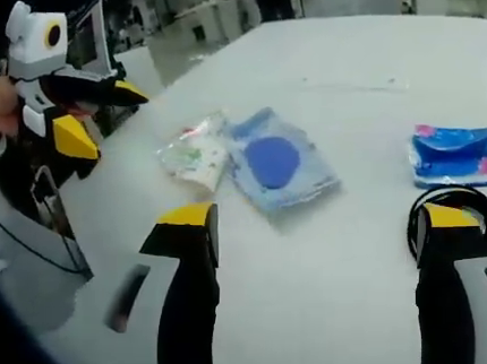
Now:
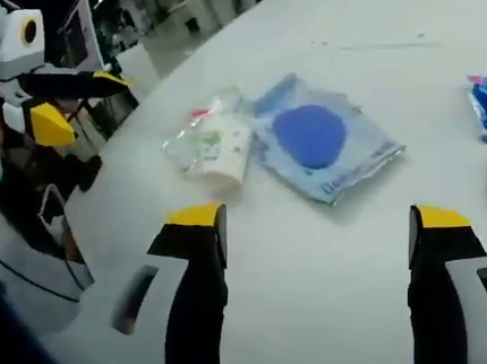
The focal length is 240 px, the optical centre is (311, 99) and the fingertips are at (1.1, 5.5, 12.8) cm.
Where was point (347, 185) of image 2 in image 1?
[286, 205]
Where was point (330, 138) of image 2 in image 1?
[286, 166]
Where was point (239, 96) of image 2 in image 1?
[224, 120]
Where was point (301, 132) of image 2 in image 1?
[266, 159]
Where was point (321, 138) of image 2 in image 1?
[279, 165]
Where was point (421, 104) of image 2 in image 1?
[369, 147]
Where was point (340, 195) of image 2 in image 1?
[280, 212]
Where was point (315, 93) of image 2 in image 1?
[284, 126]
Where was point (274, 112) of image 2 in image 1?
[248, 139]
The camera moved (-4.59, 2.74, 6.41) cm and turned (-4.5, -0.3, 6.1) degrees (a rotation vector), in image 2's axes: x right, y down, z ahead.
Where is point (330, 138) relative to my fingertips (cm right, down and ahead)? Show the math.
Match in image 1: (286, 166)
Lens distortion: small
Corrected for the turn = (286, 166) rotated by (4.5, 0.3, -6.1) degrees = (294, 148)
Shift in x = 294 - 330 = -36 px
Pixels from centre = 294 - 311 = -17 px
Depth = (focal length · move right - pixels from centre · move ahead) / shift = (240 · (-4.59) - (-17) · 6.41) / (-36) = (-1101.6 - (-108.97)) / (-36) = -992.63 / (-36) = 27.6 cm
Right of the camera = (x - centre x) · depth / focal length = (330 - 311) · 27.6 / 240 = 2.2 cm
Down from the camera = (y - centre y) · depth / focal length = (138 - 99) · 27.6 / 240 = 4.5 cm
Offset = (right, down, depth) - fingertips = (2.2, 4.5, 27.6) - (1.1, 5.5, 12.8) = (1.1, -1.0, 14.8) cm
Would the fingertips close on that exact spot? no
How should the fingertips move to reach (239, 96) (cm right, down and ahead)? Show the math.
Match in image 1: (224, 120)
Lens distortion: too large to triangulate
Depth by eye ≈ 35.6 cm
Right of the camera ≈ -11.0 cm
Down from the camera ≈ -0.5 cm
Offset = (right, down, depth) - fingertips = (-11.0, -0.5, 35.6) - (1.1, 5.5, 12.8) = (-12.1, -6.0, 22.8) cm
Would the fingertips close on that exact spot? no
